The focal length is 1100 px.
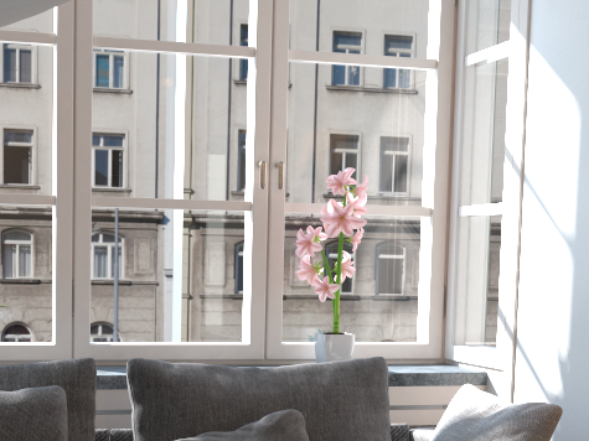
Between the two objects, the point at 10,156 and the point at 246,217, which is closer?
the point at 246,217

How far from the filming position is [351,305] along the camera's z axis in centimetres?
5321

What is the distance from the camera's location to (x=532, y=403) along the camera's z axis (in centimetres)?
280

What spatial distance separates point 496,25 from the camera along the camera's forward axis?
98.7ft

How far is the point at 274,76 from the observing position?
155 inches

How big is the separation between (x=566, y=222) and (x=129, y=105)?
2149 inches

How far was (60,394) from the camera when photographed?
2.96m

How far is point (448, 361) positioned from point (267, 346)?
0.70 meters

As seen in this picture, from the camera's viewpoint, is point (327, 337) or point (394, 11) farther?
point (394, 11)

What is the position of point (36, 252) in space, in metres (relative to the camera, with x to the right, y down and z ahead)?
(-13.37, 1.58, 56.32)

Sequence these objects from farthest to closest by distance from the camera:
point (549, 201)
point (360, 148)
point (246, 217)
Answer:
point (360, 148)
point (246, 217)
point (549, 201)

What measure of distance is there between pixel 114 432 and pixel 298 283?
1988 inches

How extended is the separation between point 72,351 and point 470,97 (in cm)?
1430

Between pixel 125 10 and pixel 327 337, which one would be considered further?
pixel 125 10

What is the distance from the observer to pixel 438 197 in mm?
4122

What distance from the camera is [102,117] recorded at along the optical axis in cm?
5687

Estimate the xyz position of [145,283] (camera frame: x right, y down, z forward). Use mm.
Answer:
(-7657, 3187, 56236)

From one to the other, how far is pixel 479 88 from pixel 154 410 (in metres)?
28.1

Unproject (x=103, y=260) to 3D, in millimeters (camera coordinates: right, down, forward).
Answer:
(-9861, 2038, 56358)

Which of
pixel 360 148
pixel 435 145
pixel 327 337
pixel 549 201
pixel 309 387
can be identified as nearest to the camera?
pixel 309 387

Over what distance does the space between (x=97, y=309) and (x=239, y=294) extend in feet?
26.0

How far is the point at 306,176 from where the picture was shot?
54.1 meters

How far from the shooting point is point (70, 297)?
3665 mm
